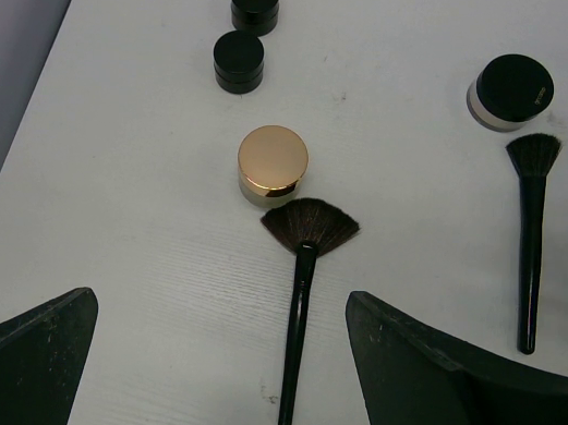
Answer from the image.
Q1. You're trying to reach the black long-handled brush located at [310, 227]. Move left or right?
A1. right

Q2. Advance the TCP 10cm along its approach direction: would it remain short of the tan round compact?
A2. yes

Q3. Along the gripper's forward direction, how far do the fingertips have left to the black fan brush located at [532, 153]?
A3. 21.5cm

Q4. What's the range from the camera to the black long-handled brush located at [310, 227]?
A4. 35.3cm

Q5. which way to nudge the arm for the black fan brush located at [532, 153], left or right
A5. right

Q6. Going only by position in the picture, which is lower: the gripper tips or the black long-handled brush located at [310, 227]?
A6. the gripper tips

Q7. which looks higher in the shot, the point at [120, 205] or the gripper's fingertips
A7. the point at [120, 205]

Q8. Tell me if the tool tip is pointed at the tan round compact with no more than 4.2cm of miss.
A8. no

